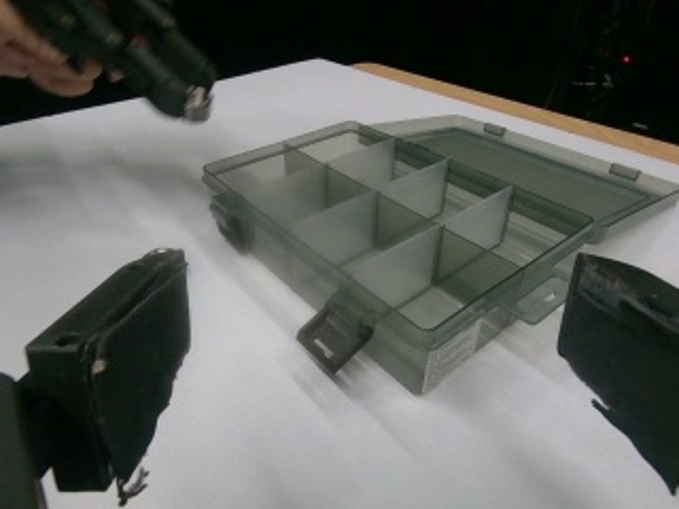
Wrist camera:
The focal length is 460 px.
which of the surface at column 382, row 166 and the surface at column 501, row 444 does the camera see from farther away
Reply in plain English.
The farther one is the surface at column 382, row 166.
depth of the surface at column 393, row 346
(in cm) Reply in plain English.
About 19.8 centimetres.
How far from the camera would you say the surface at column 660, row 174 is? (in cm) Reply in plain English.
It's about 36.8 centimetres away.
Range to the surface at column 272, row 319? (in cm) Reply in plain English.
About 24.1 centimetres from the camera.
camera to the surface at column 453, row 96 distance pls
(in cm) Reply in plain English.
The surface at column 453, row 96 sits about 54.2 centimetres away.
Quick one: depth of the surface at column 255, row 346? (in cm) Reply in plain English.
That's 22.6 centimetres.
